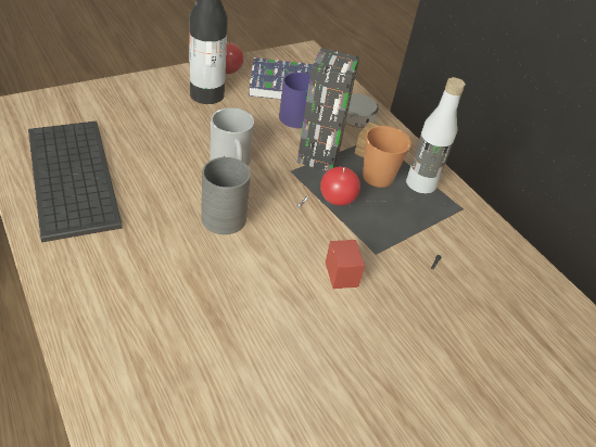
Along the camera's viewing axis, point column 239, row 207 is 1.016 m out.
Seen from the camera, the can seen at column 362, row 111 lies at a depth of 1.304 m.
From the lens, the keyboard seen at column 72, row 181 is about 1.074 m away.
In the real scene, the can seen at column 362, row 111 and point column 377, row 200 are separated by 0.245 m, point to point.
The 3D distance between the mug seen at column 231, row 140 and the keyboard seen at column 72, row 181 comes to 0.294 m.
As the crow flies, point column 100, row 195 to point column 352, row 281 is 0.460 m.
From the viewpoint of this photo, the mug seen at column 231, row 140 is 1.115 m away.
The 3D distance between point column 170, row 177 and point column 582, row 309 comes to 0.753 m.
